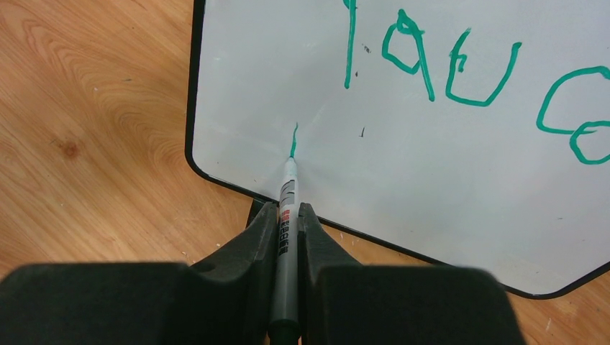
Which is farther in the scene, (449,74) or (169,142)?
(169,142)

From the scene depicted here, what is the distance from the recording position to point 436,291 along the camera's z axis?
0.03 m

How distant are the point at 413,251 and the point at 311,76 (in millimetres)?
162

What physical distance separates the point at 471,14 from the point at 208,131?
163 mm

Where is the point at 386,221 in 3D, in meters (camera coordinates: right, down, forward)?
(0.063, 0.038, 0.231)

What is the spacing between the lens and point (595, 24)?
0.13m

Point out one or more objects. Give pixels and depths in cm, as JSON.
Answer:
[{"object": "grey marker", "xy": [290, 180], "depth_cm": 17.5}, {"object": "short green stroke", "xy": [293, 138], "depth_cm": 20.0}, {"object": "board", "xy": [431, 172], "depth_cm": 19.8}]

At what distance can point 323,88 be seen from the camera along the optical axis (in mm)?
175

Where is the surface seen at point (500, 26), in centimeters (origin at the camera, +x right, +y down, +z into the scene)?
(9.0, -6.5, 13.8)

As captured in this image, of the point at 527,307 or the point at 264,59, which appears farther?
the point at 527,307

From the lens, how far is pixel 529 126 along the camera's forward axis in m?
0.17

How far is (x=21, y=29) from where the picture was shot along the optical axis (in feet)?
0.89

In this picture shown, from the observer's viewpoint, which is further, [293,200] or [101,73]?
[101,73]

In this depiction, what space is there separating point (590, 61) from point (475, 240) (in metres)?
0.13

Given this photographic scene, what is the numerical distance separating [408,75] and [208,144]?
138 mm

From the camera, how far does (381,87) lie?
16.8cm

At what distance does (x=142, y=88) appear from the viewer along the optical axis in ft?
0.89

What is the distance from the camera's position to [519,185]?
191 mm
